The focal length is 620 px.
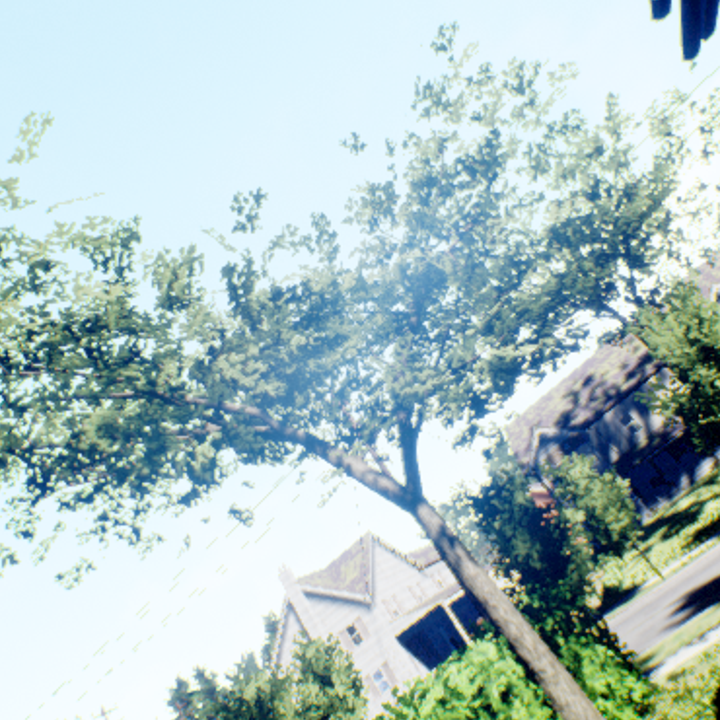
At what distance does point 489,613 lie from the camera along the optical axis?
10776mm

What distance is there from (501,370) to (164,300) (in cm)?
607

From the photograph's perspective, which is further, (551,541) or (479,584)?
(551,541)

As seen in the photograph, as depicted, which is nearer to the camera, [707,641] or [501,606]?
[501,606]

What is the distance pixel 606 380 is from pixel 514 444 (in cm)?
866

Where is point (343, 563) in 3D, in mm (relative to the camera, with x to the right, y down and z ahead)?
(-1365, 16765, 53149)

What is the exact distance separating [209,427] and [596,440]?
36.0 m

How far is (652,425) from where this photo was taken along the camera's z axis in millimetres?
42900

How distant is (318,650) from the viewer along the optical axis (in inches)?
1340

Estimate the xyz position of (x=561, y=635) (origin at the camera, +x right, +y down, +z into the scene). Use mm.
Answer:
(4077, 5518, 12982)

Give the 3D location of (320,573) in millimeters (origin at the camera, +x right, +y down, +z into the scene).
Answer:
(-3321, 17617, 53331)

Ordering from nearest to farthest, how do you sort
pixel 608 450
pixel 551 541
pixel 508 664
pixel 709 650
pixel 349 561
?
pixel 508 664
pixel 709 650
pixel 551 541
pixel 608 450
pixel 349 561

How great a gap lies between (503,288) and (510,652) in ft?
21.6

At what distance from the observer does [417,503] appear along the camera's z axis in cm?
1168

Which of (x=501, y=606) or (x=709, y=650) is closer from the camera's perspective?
(x=501, y=606)

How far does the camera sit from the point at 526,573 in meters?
19.2

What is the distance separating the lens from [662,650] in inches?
667

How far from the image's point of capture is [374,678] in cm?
4704

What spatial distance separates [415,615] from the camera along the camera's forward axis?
4569 cm

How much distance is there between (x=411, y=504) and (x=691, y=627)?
34.2 ft

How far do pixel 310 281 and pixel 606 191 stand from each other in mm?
23098

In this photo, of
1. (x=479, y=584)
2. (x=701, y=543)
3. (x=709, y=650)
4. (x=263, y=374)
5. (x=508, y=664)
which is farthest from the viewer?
(x=701, y=543)

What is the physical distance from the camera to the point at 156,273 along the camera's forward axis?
33.3 ft
